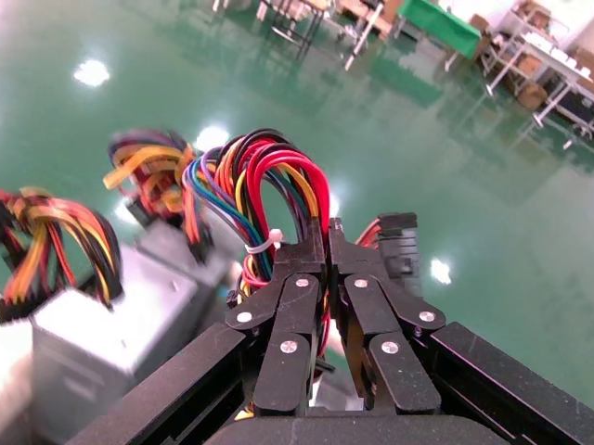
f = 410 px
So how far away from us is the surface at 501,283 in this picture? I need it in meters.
Judging by eye, the surface at 501,283 is 2.41 m from the camera.
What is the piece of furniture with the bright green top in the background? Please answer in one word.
Table
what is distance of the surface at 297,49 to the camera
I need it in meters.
The camera is separated from the surface at 297,49 by 3.63 m.
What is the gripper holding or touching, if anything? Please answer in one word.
Cables
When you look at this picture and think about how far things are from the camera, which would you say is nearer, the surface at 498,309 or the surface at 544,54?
The nearer to the camera, of the surface at 498,309 and the surface at 544,54, is the surface at 498,309.
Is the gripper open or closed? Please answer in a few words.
Closed or nearly closed
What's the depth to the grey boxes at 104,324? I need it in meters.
The distance between the camera and the grey boxes at 104,324 comes out to 0.24 m.
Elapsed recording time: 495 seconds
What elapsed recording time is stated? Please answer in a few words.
495 seconds
